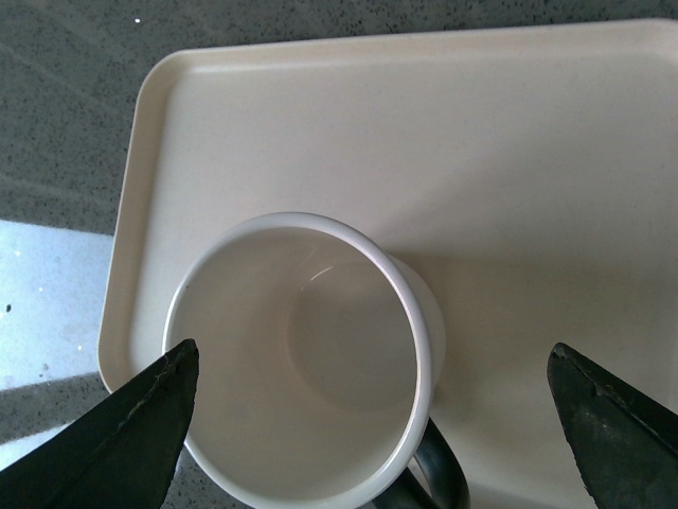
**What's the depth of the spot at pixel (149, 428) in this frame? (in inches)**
3.0 inches

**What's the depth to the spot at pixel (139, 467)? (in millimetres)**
75 millimetres

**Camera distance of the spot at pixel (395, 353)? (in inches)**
8.0 inches

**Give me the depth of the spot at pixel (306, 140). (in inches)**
9.2 inches

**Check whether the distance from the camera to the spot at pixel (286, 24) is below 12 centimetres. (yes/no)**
no

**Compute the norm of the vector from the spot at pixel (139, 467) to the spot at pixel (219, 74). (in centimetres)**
24.3 centimetres

